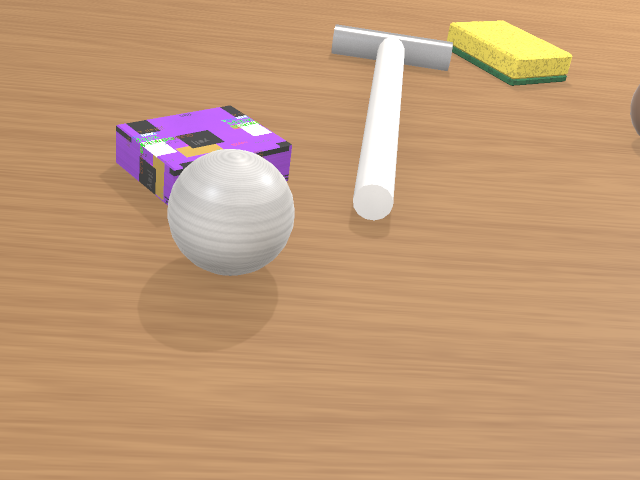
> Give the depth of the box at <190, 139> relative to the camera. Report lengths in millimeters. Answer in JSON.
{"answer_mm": 544}
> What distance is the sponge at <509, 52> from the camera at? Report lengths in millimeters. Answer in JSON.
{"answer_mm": 795}
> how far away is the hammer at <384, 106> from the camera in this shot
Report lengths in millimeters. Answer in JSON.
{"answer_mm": 641}
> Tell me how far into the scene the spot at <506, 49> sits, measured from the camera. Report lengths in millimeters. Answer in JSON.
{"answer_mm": 802}
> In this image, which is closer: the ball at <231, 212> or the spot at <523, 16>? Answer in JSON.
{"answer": "ball at <231, 212>"}
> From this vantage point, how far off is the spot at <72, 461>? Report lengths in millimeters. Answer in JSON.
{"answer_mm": 338}
